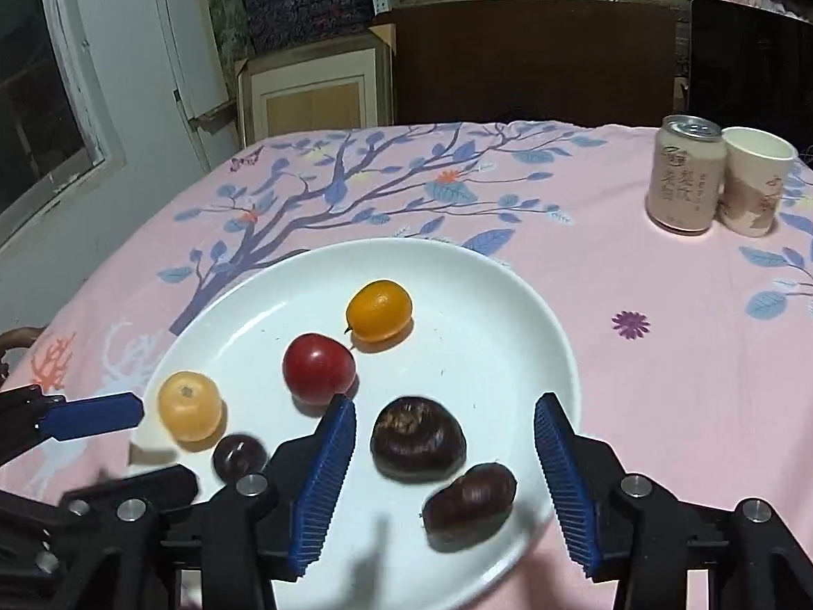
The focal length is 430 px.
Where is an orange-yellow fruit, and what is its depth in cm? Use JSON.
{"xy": [380, 309], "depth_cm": 24.9}
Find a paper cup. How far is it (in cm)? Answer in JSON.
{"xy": [758, 158], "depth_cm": 26.4}
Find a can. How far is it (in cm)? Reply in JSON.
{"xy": [688, 161], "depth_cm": 28.6}
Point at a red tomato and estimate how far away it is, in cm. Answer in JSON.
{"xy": [318, 368], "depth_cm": 21.5}
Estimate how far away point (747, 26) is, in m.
0.71
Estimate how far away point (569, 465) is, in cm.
8.7
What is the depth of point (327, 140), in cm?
57.3
